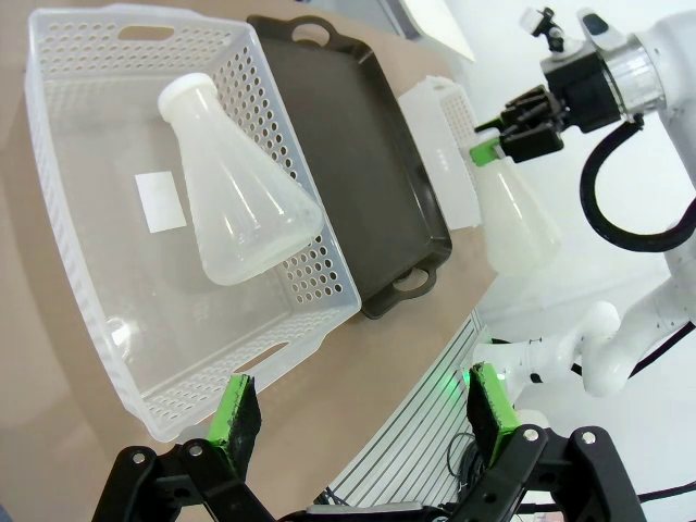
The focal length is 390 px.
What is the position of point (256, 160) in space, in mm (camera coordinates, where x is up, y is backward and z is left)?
(81, -289, 70)

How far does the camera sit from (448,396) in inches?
33.98

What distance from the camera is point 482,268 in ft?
2.645

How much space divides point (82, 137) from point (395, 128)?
480 millimetres

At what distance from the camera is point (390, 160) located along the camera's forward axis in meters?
0.597

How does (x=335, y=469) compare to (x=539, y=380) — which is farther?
(x=539, y=380)

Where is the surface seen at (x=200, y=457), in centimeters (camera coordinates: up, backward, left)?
(-4.7, -8.5, 3.6)

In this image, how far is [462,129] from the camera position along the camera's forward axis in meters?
0.815

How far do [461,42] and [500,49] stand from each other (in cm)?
20.6

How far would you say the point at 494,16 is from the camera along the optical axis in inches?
50.21

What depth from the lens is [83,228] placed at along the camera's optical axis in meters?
0.243

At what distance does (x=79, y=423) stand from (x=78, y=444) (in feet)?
0.049

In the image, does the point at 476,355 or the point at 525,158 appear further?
the point at 476,355

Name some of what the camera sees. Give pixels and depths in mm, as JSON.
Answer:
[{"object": "basket", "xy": [64, 143], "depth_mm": 237}]

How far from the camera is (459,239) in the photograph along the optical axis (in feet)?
2.432

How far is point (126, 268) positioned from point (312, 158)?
262 millimetres

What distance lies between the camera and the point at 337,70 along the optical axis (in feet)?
1.788

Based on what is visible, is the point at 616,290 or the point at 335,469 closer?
the point at 335,469
